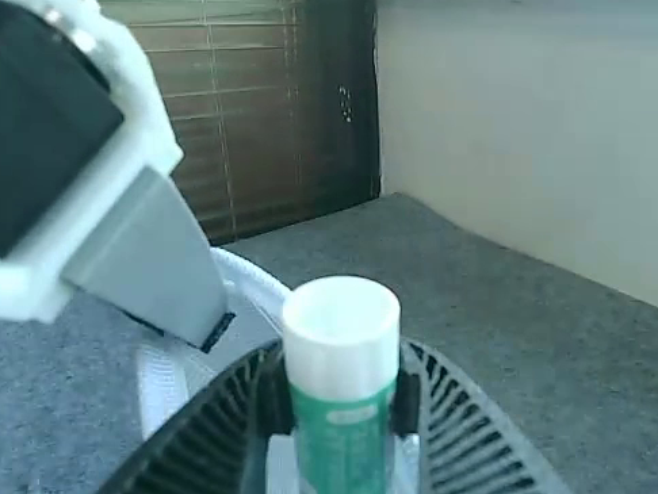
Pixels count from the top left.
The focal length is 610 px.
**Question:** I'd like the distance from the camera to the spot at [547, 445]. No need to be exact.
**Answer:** The spot at [547, 445] sits about 0.43 m away.

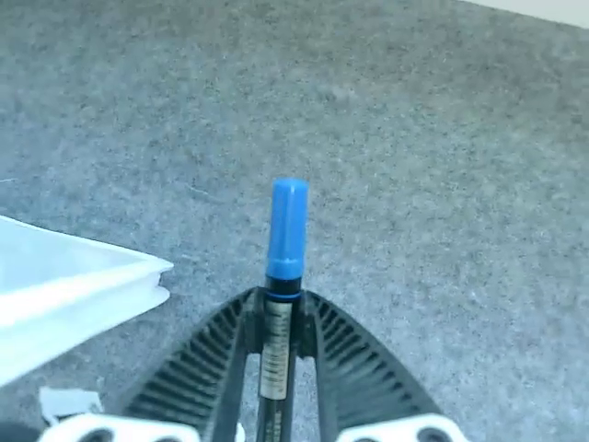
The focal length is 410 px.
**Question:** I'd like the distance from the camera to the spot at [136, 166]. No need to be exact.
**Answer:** The spot at [136, 166] sits about 0.27 m away.

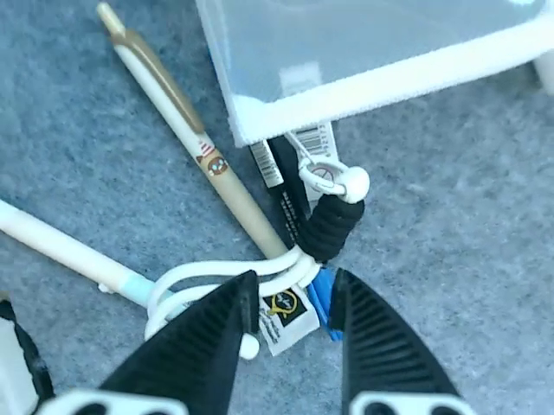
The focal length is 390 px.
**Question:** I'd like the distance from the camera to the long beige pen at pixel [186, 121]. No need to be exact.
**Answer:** The long beige pen at pixel [186, 121] sits about 0.16 m away.

